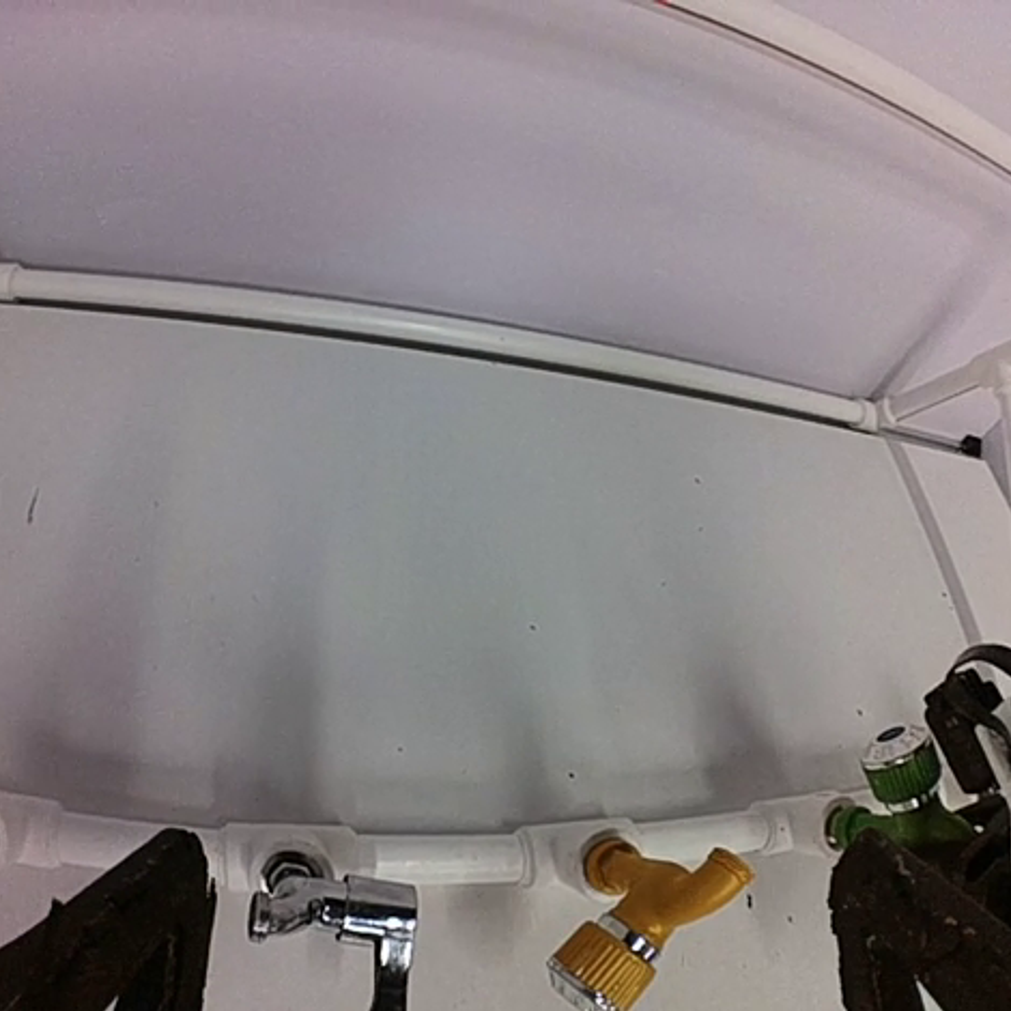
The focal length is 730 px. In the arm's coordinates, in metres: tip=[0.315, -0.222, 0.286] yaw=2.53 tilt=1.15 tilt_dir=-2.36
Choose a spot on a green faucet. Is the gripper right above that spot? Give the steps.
Green faucet: at (904, 775)
Where the gripper would land: (316, 950)
Offset right in the image: about 0.248 m
Offset up in the image: about 0.070 m
Image right, in the arm's axes = (cos(yaw), sin(yaw)) = (cos(2.53), sin(2.53)) = (-0.819, 0.574)
Image up, in the arm's axes = (-sin(yaw), cos(yaw)) = (-0.574, -0.819)
Move = offset right * image right + offset up * image up = 0.248 * (-0.819, 0.574) + 0.070 * (-0.574, -0.819) = (-0.243, 0.085) m
New position = tip + move = (0.315, -0.222) + (-0.243, 0.085) = (0.072, -0.137) m
Length of the move = sqrt((-0.243)^2 + 0.085^2) = 0.257 m
Lined up (within 0.02 m)? 0.257 >= 0.02, so no
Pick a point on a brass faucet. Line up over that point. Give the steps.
Brass faucet: at (633, 921)
Where the gripper would land: (316, 950)
Offset right in the image: about 0.109 m
Offset up in the image: about 0.013 m
Image right, in the arm's axes = (cos(yaw), sin(yaw)) = (cos(2.53), sin(2.53)) = (-0.819, 0.574)
Image up, in the arm's axes = (-sin(yaw), cos(yaw)) = (-0.574, -0.819)
Move = offset right * image right + offset up * image up = 0.109 * (-0.819, 0.574) + 0.013 * (-0.574, -0.819) = (-0.097, 0.052) m
New position = tip + move = (0.315, -0.222) + (-0.097, 0.052) = (0.218, -0.170) m
Length of the move = sqrt((-0.097)^2 + 0.052^2) = 0.110 m
Lined up already (within 0.02 m)? 0.110 >= 0.02, so no
